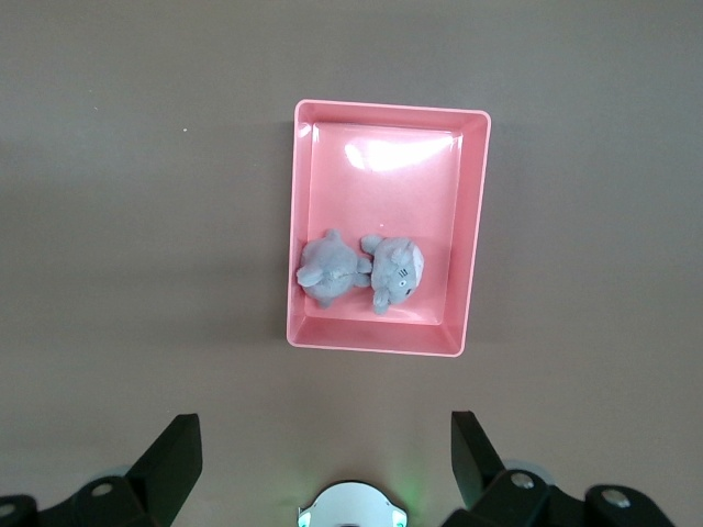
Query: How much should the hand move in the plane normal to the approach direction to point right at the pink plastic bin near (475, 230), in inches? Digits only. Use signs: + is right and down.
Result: (6.7, -2.4)
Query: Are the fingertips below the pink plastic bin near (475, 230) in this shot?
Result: yes
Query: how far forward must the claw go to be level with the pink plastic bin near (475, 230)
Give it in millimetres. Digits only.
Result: 389
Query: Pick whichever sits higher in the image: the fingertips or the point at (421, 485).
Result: the fingertips
